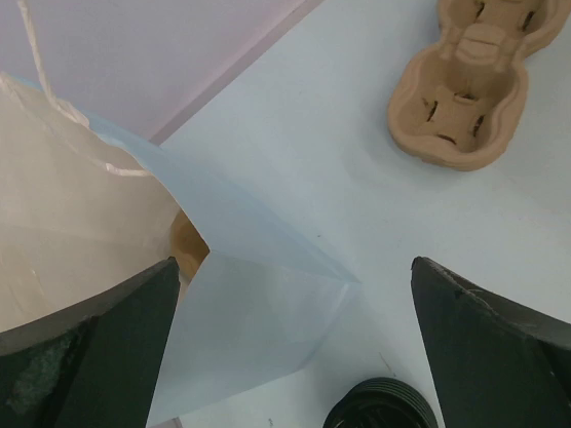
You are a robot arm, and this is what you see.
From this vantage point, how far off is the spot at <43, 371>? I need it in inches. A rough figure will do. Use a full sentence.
The distance from the camera to the spot at <43, 371> is 3 in.

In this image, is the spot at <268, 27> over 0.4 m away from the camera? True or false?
True

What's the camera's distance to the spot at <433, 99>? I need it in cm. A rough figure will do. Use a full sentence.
In this image, the depth of the spot at <433, 99> is roughly 38 cm.

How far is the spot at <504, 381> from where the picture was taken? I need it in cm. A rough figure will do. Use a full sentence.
From where the picture was taken, the spot at <504, 381> is about 8 cm away.

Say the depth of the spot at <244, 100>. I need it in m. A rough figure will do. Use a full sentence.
From the lens, the spot at <244, 100> is about 0.51 m away.

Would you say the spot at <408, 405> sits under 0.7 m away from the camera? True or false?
True

